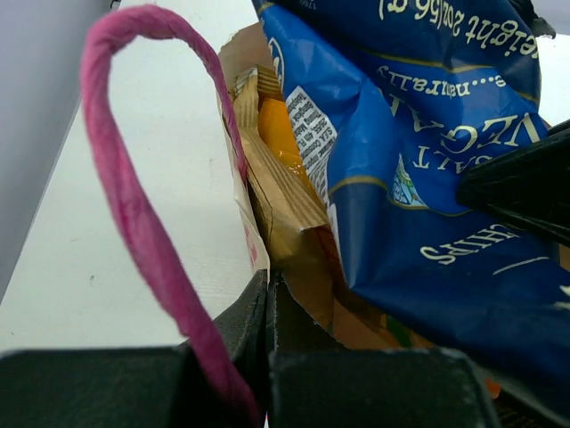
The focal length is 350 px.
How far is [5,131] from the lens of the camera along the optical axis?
1.216 feet

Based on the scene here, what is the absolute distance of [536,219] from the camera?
0.404 ft

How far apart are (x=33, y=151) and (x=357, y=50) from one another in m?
0.444

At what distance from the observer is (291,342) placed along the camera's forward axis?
7.7cm

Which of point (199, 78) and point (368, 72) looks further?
point (199, 78)

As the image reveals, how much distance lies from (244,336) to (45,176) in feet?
1.459

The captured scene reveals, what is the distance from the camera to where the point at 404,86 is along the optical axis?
11.5 cm

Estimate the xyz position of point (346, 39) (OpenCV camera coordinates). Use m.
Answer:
(0.017, -0.055, 0.107)

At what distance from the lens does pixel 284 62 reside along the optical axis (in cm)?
10.5

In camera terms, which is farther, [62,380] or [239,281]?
[239,281]

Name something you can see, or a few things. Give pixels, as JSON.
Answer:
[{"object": "pink cord handle", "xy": [134, 224]}, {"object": "orange-yellow bag", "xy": [283, 134]}]

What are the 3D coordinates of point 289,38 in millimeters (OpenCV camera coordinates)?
(-1, -53, 103)

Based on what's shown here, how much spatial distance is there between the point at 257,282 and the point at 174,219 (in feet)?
0.968

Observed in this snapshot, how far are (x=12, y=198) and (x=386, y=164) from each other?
17.57 inches

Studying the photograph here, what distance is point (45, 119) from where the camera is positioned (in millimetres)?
424

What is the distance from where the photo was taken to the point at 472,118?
118 millimetres

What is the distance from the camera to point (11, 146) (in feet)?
1.245

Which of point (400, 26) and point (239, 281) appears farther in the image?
point (239, 281)
